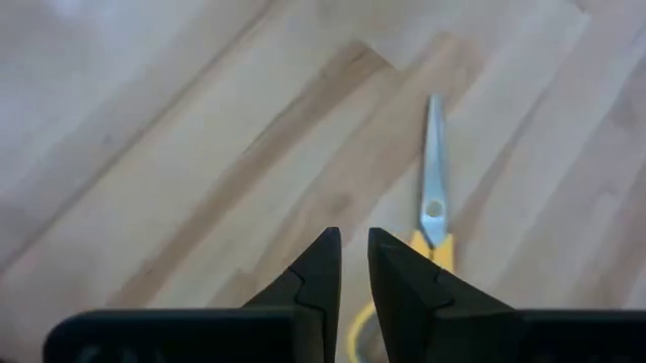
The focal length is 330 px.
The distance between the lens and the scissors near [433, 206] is 21.9 centimetres.
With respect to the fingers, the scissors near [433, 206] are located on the right.
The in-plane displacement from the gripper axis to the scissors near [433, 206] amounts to 6.2 centimetres right and 3.3 centimetres down.
